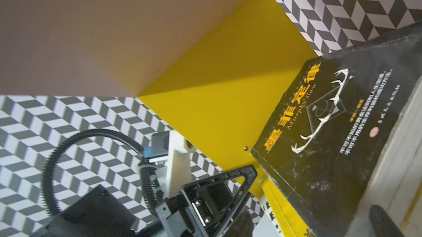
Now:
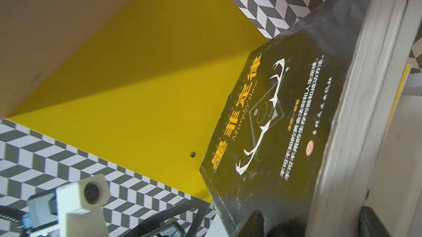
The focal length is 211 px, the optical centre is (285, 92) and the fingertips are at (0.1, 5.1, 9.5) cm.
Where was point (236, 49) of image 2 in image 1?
[291, 64]
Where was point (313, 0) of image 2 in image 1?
[364, 24]
